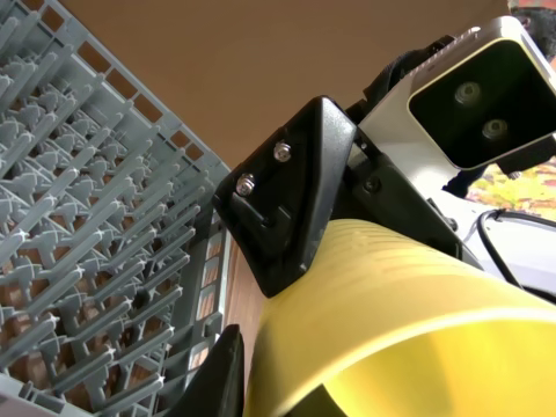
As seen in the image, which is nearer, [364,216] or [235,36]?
[364,216]

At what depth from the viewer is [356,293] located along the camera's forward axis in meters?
0.075

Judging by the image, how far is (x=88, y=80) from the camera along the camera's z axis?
1.821 feet

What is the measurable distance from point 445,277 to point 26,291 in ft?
1.261

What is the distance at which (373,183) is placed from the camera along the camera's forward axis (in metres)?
0.166

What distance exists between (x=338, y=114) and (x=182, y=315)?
0.377 m

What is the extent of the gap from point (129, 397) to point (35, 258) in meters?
0.169

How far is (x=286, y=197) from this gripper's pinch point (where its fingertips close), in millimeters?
55

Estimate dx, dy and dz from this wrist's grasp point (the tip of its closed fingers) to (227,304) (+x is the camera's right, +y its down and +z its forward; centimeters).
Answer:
(-6.5, 9.9, 42.6)

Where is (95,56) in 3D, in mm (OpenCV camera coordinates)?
(-276, -231, 554)

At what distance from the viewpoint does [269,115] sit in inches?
27.67

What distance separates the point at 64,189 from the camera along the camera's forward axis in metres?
0.417

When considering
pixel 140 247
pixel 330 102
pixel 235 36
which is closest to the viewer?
pixel 330 102

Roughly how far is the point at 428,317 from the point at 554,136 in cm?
13.0

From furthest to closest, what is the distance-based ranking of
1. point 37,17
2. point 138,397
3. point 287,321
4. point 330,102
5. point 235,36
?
point 235,36 → point 37,17 → point 138,397 → point 330,102 → point 287,321

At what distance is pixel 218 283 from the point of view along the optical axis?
0.462 metres

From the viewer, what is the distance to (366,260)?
89mm

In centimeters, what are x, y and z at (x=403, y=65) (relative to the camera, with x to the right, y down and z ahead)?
(6.5, -7.4, 19.7)

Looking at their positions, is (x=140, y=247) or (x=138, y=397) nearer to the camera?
(x=138, y=397)

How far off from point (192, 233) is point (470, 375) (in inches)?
16.85

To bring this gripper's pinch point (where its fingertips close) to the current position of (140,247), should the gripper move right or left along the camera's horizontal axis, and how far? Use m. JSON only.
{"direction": "left", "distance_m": 0.157}

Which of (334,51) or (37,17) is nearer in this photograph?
(37,17)

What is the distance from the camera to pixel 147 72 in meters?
0.641

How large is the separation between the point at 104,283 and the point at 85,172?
0.174 metres

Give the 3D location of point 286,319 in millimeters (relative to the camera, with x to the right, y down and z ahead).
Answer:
(2, 24, 82)

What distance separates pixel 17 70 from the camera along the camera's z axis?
1.543 ft

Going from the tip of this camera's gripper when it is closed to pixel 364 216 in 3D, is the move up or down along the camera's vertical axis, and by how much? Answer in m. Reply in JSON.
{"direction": "up", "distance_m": 0.031}
